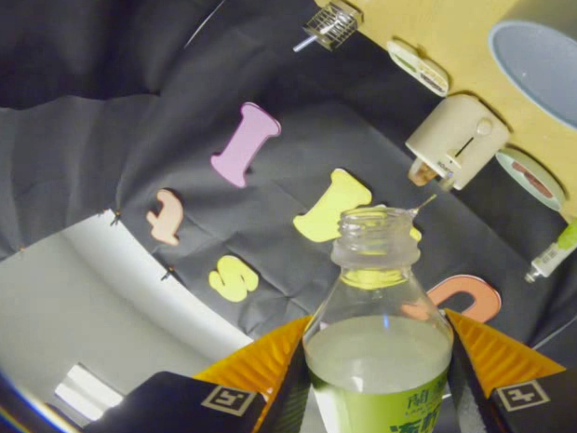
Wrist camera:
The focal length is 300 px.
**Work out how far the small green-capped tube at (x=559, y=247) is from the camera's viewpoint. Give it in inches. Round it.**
18

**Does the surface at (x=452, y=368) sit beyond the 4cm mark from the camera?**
Yep

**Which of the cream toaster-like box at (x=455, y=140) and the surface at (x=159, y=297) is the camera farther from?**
surface at (x=159, y=297)

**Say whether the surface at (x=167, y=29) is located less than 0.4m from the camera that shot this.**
Nope

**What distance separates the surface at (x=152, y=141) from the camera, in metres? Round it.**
1.07

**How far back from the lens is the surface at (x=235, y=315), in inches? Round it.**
51

